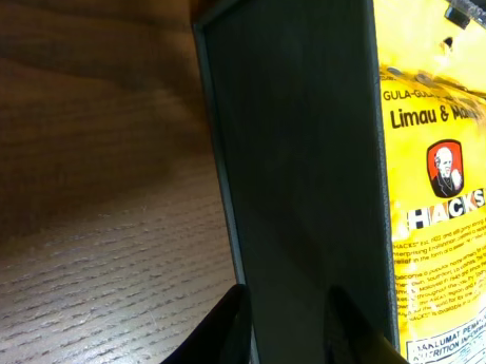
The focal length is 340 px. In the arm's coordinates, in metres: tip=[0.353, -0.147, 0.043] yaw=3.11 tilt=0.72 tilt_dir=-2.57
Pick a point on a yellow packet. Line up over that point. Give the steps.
Yellow packet: pixel (480, 211)
Where the gripper would land: (202, 254)
Offset right in the picture ≈ 0.067 m
Offset up in the picture ≈ 0.022 m
Picture right, in the arm's axes = (cos(yaw), sin(yaw)) = (cos(3.11), sin(3.11)) = (-1.000, 0.032)
Picture up, in the arm's axes = (-sin(yaw), cos(yaw)) = (-0.032, -1.000)
Move = offset right × picture right + offset up × picture up = 0.067 × (-1.000, 0.032) + 0.022 × (-0.032, -1.000) = (-0.068, -0.020) m
Target = tip + move = (0.353, -0.147) + (-0.068, -0.020) = (0.285, -0.167) m
Distance to move = √((-0.068)² + (-0.020)²) = 0.071 m
Lined up to begin with (within 0.02 m)? 0.071 ≥ 0.02, so no
